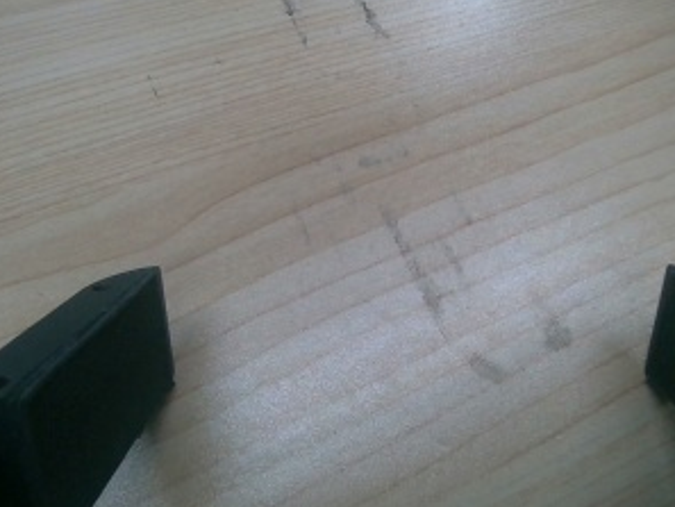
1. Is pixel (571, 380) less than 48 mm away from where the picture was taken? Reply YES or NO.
NO
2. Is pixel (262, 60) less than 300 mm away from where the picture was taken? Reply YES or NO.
YES
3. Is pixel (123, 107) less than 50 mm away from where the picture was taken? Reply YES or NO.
NO
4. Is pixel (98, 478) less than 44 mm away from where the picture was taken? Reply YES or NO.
NO
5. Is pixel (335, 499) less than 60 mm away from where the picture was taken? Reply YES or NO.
NO
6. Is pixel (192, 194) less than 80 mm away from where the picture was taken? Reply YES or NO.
NO
